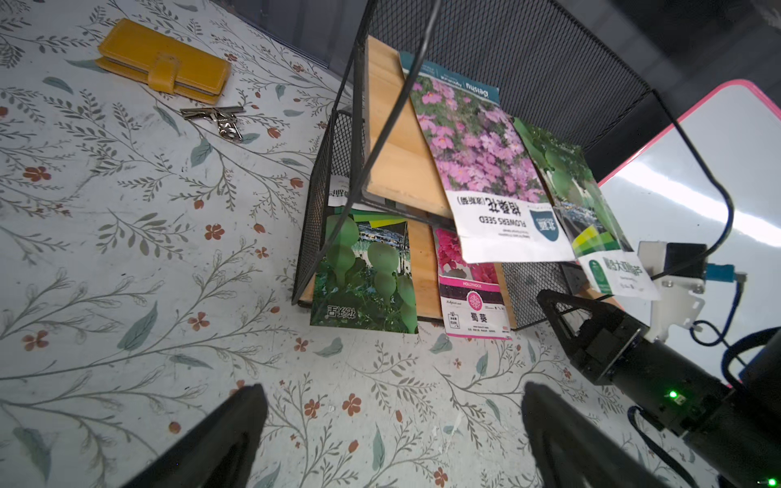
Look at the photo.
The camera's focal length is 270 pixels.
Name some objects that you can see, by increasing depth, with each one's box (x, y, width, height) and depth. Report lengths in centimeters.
- green seed packet: [513, 118, 146, 182], 21.9 cm
- green seed packet: [310, 215, 107, 118], 28.5 cm
- yellow leather wallet: [96, 19, 135, 86], 28.8 cm

